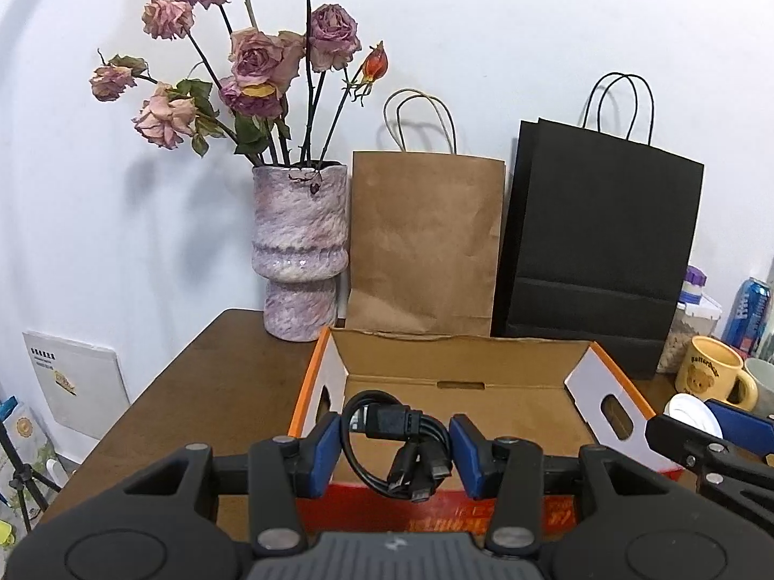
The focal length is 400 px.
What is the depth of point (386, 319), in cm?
55.1
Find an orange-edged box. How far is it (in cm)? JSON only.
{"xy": [561, 395], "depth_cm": 46.0}
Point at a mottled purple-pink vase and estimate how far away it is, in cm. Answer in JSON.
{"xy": [299, 223], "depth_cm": 45.5}
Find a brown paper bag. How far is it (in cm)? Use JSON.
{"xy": [425, 211], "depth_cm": 50.0}
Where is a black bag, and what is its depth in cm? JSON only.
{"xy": [603, 211], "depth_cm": 42.9}
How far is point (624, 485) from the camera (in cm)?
8.2
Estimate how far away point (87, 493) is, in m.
0.257
